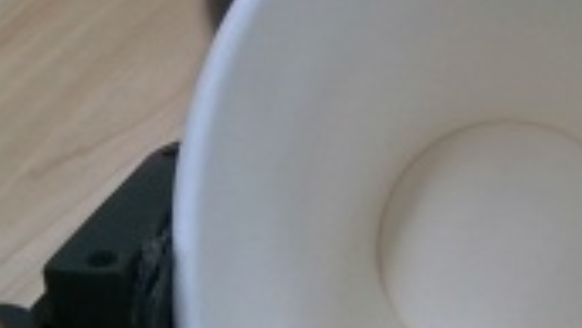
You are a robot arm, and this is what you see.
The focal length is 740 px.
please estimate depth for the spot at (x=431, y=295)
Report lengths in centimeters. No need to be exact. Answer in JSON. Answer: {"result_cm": 11}
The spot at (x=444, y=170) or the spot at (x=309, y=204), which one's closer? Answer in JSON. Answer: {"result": "spot at (x=309, y=204)"}
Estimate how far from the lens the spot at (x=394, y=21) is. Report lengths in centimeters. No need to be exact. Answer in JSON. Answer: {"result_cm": 9}
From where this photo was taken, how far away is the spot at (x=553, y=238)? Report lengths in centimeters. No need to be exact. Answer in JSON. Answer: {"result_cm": 11}
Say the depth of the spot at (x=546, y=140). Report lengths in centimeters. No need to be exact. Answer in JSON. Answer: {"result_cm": 11}
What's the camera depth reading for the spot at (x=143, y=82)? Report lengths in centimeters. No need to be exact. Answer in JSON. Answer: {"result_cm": 26}
